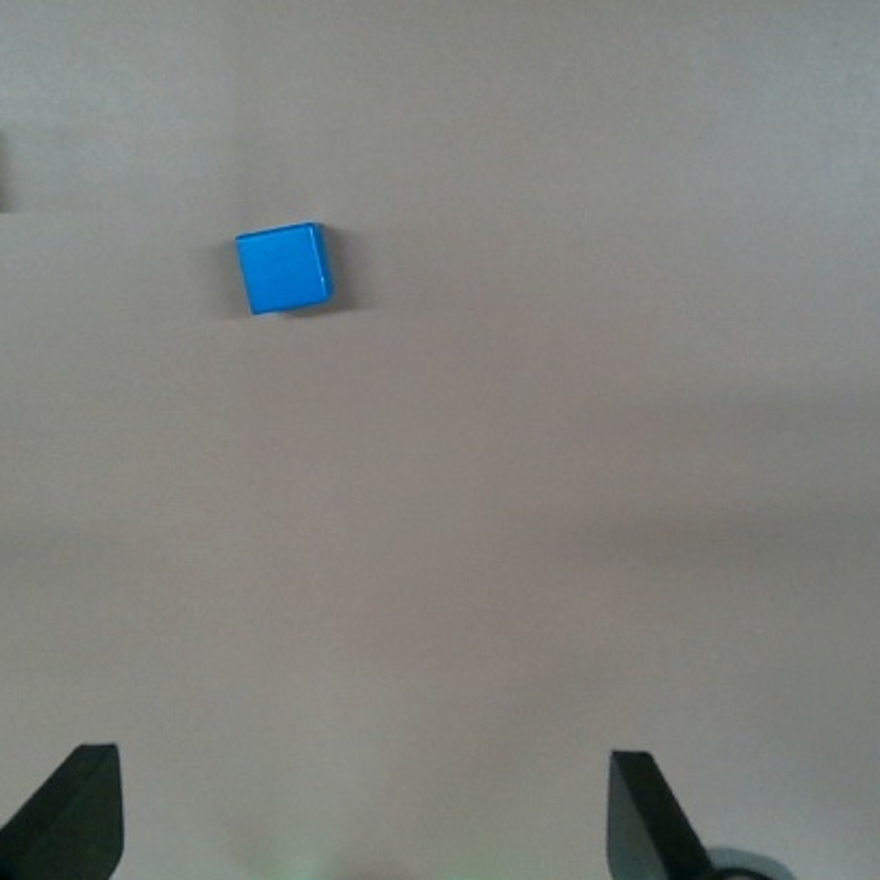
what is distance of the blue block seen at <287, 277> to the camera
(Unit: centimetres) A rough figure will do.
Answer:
52
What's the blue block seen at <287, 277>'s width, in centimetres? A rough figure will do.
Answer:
5
